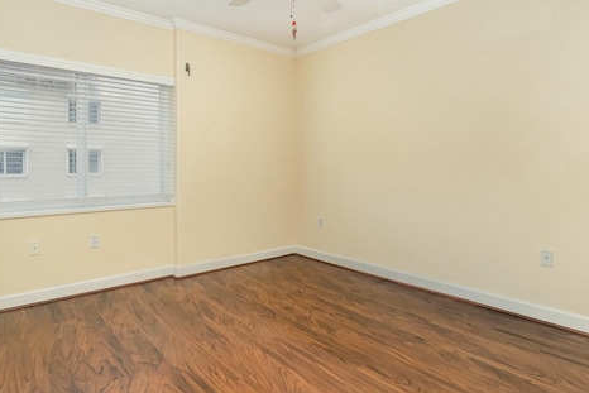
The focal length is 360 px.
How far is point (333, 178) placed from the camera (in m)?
4.18

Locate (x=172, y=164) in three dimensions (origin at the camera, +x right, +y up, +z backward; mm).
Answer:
(-1253, 332, -3664)

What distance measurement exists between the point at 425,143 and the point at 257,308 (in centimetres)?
205

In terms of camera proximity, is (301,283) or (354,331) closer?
(354,331)

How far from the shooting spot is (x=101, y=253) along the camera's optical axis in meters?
3.27

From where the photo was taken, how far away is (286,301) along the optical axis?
3079 millimetres

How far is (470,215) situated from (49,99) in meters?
3.64

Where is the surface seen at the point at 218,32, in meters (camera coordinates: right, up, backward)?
(-0.83, 1.78, -3.75)

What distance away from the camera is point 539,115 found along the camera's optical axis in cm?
260

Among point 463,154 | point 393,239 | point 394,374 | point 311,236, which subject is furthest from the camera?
point 311,236

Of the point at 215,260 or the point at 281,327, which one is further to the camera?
the point at 215,260

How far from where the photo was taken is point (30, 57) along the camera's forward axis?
2766 millimetres

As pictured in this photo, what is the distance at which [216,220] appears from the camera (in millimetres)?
3939

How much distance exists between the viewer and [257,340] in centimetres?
241

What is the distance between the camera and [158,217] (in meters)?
3.60

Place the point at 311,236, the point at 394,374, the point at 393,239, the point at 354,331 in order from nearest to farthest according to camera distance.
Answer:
1. the point at 394,374
2. the point at 354,331
3. the point at 393,239
4. the point at 311,236

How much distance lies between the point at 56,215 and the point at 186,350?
5.57 feet

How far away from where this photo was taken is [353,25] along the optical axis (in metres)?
3.66

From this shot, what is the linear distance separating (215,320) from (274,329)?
0.47 m

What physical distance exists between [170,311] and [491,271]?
8.34 feet

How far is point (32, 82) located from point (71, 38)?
0.49 meters

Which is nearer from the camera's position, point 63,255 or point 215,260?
point 63,255

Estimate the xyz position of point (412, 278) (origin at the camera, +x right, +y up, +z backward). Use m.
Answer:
(1.09, -0.75, -3.45)
